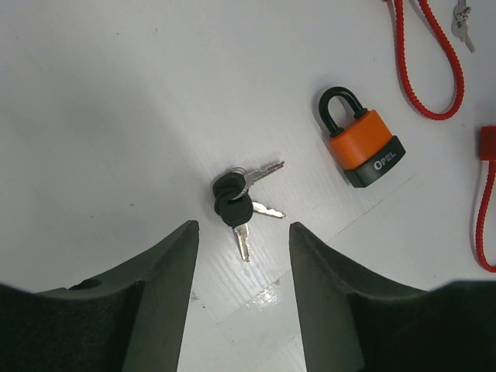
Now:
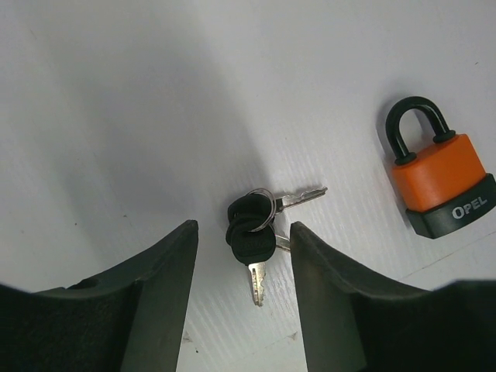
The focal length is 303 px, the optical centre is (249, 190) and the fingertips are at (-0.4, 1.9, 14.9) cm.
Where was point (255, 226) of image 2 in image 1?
[235, 195]
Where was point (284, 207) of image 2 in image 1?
[255, 180]
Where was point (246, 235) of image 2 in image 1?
[229, 203]
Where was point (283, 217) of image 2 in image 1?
[255, 187]
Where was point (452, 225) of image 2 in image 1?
[375, 174]
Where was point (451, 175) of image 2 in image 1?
[369, 139]
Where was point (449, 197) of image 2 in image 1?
[370, 155]
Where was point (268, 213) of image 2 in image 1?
[244, 185]
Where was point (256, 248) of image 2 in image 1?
[239, 212]
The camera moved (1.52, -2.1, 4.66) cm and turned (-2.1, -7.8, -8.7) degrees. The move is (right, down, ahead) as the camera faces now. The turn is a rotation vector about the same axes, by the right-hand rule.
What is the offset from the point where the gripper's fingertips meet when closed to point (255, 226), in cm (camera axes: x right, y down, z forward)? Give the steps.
Match in image 1: (235, 195)
Lens distortion: small
With the camera's turn undone = (235, 195) rotated by (2.1, 7.8, 8.7) degrees = (276, 185)
Parallax in y = 185 - 226 = -41 px
Pixels from centre = 185 - 190 = -5 px
Depth = (focal length × move down - pixels from centre × move ahead) / parallax = (303 × (-2.1) - (-5) × 4.66) / (-41) = (-636.3 - (-23.3)) / (-41) = -613 / (-41) = 15.0 cm
Right of the camera = (x - centre x) × depth / focal length = (255 - 249) × 15.0 / 303 = 0.3 cm
Down from the camera = (y - centre y) × depth / focal length = (226 - 190) × 15.0 / 303 = 1.8 cm
From the fingertips = (right, down, depth) - fingertips = (0.3, 1.8, 15.0) - (-0.4, 1.9, 14.9) = (0.7, -0.1, 0.1) cm
Would the fingertips close on that exact spot? yes
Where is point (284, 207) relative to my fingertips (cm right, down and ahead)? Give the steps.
Match in image 1: (255, 180)
Lens distortion: small
With the camera's turn undone = (255, 180) rotated by (2.1, 7.8, 8.7) degrees = (299, 173)
Parallax in y = 173 - 207 = -34 px
Pixels from centre = 173 - 190 = -17 px
Depth = (focal length × move down - pixels from centre × move ahead) / parallax = (303 × (-2.1) - (-17) × 4.66) / (-34) = (-636.3 - (-79.22)) / (-34) = -557.08 / (-34) = 16.4 cm
Right of the camera = (x - centre x) × depth / focal length = (284 - 249) × 16.4 / 303 = 1.9 cm
Down from the camera = (y - centre y) × depth / focal length = (207 - 190) × 16.4 / 303 = 0.9 cm
From the fingertips = (right, down, depth) - fingertips = (1.9, 0.9, 16.4) - (-0.4, 1.9, 14.9) = (2.3, -1.0, 1.5) cm
Would the fingertips close on that exact spot? no
